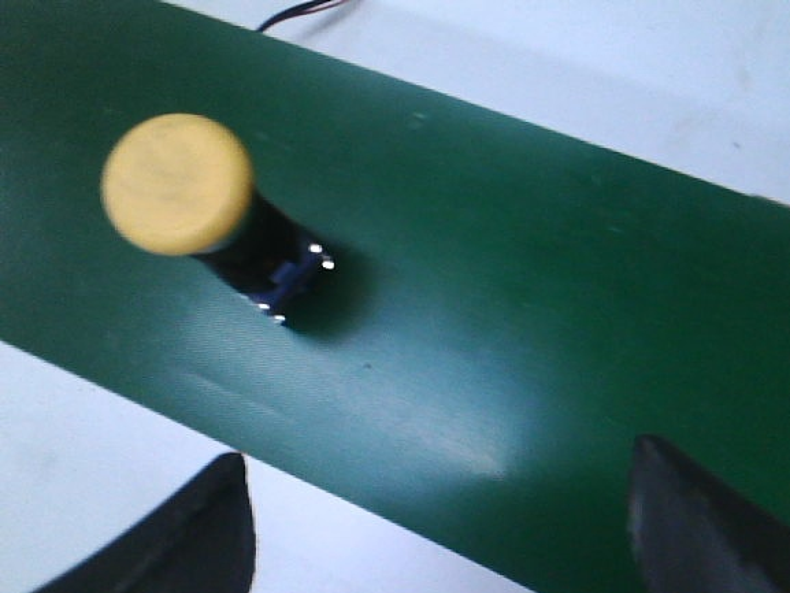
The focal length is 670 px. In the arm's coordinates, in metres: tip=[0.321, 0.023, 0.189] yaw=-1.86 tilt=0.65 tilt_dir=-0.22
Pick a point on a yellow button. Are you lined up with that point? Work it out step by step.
Yellow button: at (178, 174)
Where the gripper would land if lowered straight down: (468, 506)
Offset right in the picture ~ -0.064 m
Offset up in the picture ~ 0.076 m
Picture right, in the arm's axes = (cos(yaw), sin(yaw)) = (cos(-1.86), sin(-1.86)) = (-0.285, -0.958)
Picture up, in the arm's axes = (-sin(yaw), cos(yaw)) = (0.958, -0.285)
Move = offset right * picture right + offset up * picture up = -0.064 * (-0.285, -0.958) + 0.076 * (0.958, -0.285) = (0.091, 0.040) m
Goal = tip + move = (0.321, 0.023) + (0.091, 0.040) = (0.412, 0.063) m
Distance to move = sqrt(0.091**2 + 0.040**2) = 0.099 m
Lined up (within 0.02 m)? 0.099 >= 0.02, so no
